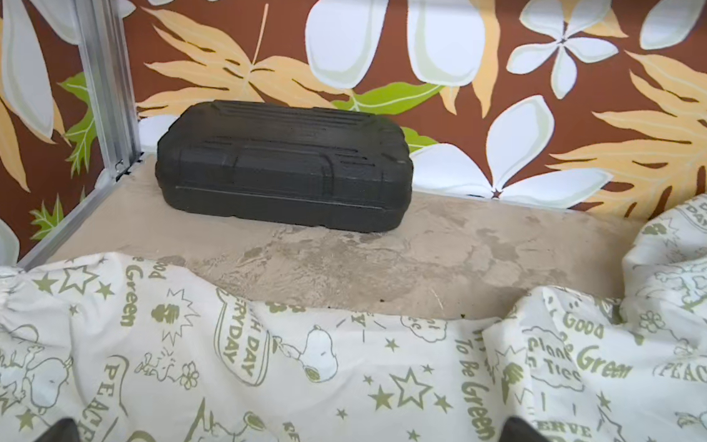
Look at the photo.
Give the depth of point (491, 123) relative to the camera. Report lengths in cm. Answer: 49.3 cm
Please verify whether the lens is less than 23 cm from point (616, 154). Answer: no
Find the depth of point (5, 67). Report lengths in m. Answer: 0.327 m
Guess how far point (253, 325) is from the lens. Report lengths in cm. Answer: 26.8 cm
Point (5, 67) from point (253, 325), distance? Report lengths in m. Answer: 0.317 m
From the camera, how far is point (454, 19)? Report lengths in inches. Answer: 17.2 in
